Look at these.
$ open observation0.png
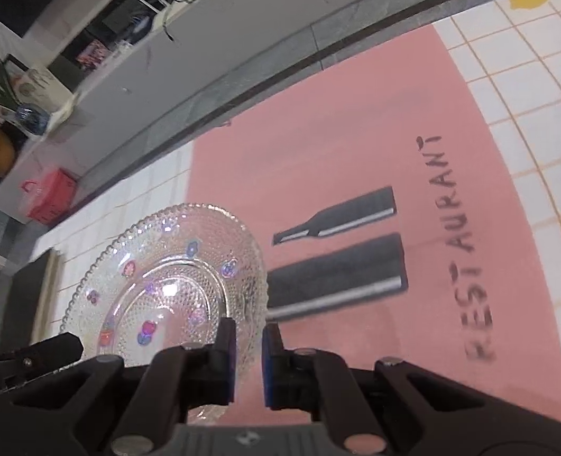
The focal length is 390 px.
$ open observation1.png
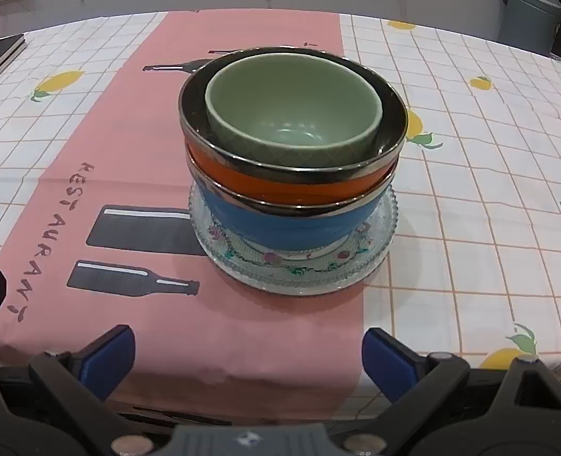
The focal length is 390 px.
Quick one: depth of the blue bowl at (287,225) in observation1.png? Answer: 20.2 cm
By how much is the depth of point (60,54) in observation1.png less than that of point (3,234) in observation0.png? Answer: 159.0 cm
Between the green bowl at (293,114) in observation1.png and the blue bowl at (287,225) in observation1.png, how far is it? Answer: 8.0 cm
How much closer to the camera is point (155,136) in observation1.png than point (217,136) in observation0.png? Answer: 5.8 cm
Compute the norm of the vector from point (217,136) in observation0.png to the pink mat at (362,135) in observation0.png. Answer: 18.4 cm
